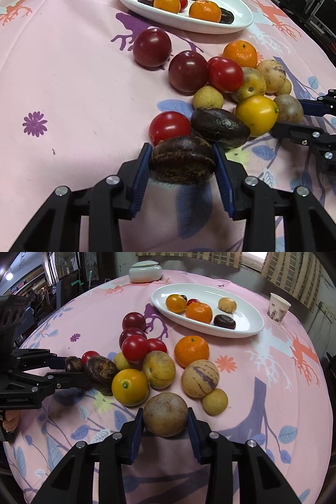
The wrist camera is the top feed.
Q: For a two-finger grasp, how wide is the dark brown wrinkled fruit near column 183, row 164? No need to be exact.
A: approximately 4 centimetres
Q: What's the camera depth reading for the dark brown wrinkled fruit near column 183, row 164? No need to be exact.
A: approximately 10 centimetres
